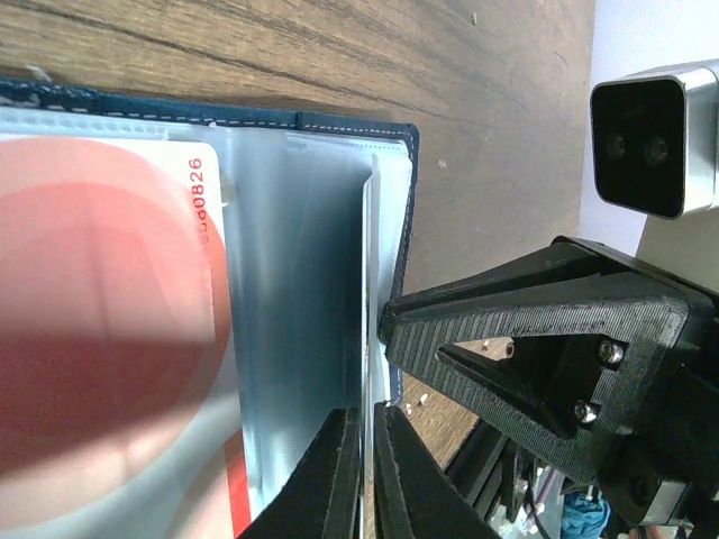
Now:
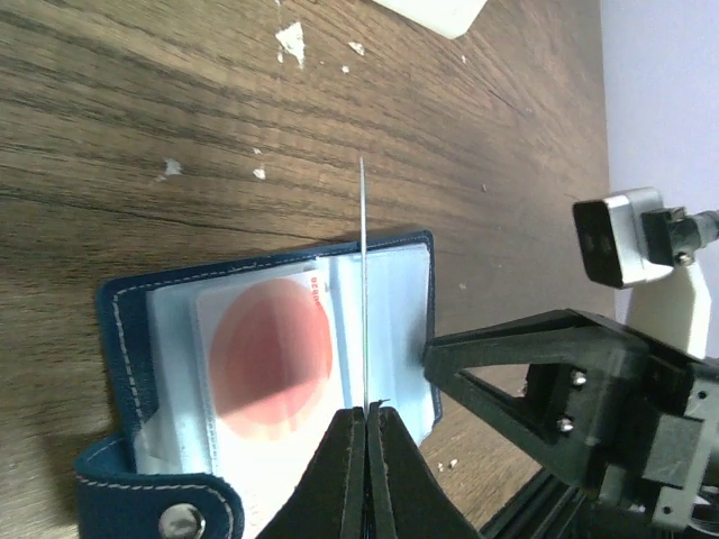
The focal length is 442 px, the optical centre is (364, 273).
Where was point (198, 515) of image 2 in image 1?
out of view
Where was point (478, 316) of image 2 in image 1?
[458, 206]
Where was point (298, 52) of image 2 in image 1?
out of view
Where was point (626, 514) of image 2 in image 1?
hidden
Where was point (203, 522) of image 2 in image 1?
out of view
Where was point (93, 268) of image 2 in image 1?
out of view
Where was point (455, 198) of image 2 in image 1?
[438, 25]
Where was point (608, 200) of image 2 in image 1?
moved
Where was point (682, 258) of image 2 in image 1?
out of view
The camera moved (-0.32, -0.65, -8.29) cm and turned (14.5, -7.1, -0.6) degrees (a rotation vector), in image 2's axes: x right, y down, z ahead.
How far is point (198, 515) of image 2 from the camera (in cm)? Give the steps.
Same point in image 1: out of view, so can't triangulate
Depth ≈ 9.6 cm
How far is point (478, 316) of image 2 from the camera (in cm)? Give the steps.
Same point in image 1: (458, 206)
Lens distortion: small
Corrected for the turn = (458, 206) rotated by (-14.5, 7.1, 0.6) degrees = (517, 320)
Disparity in x = 517 - 478 = 39 px
Pixels from centre = 517 - 364 = 153 px
Depth = (focal length * move right - pixels from centre * move ahead) / disparity = (442 * (-0.32) - 153 * (-8.29)) / 39 = (-141.44 - (-1268.37)) / 39 = 1126.93 / 39 = 28.9 cm
